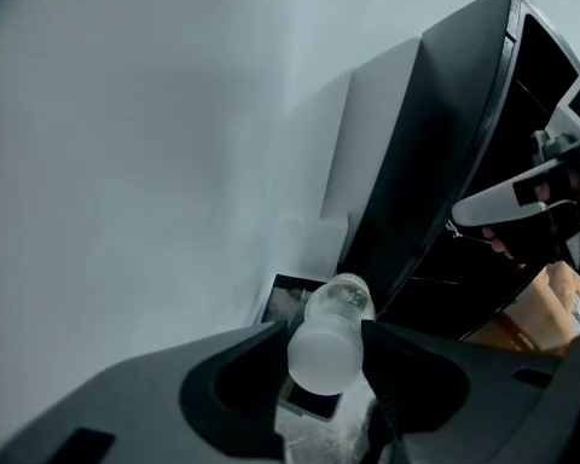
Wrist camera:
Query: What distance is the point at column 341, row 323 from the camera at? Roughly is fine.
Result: Estimated at 9 cm.
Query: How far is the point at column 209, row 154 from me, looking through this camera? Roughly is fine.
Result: Its depth is about 21 cm.
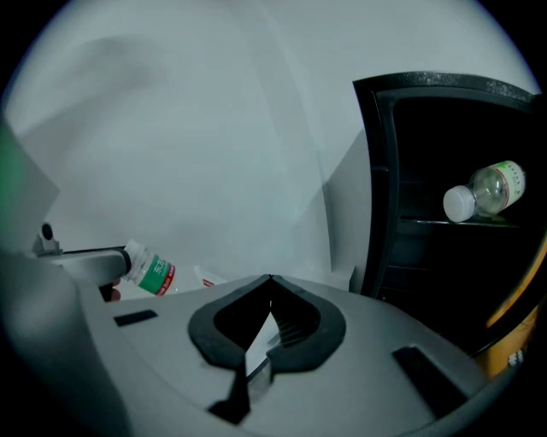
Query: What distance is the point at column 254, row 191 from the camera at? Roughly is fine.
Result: Estimated at 43 cm.
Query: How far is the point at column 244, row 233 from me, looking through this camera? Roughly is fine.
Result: Its depth is about 41 cm.
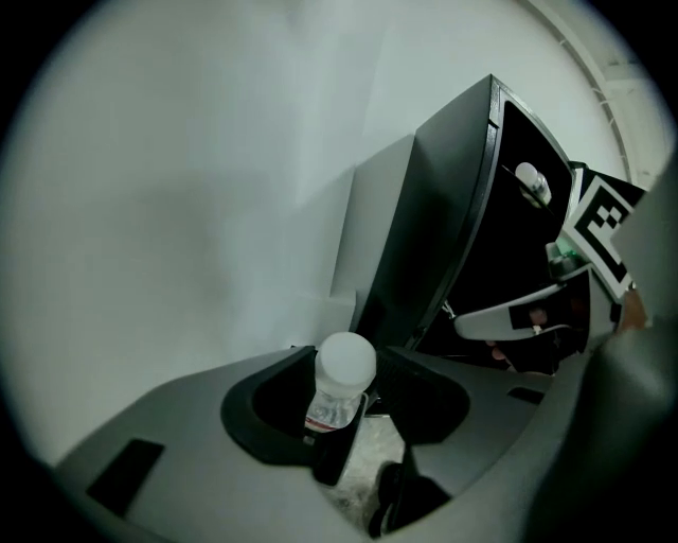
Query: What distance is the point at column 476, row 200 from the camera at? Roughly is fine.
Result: Estimated at 19 cm.
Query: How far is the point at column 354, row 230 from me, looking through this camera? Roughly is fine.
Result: Its depth is about 57 cm.
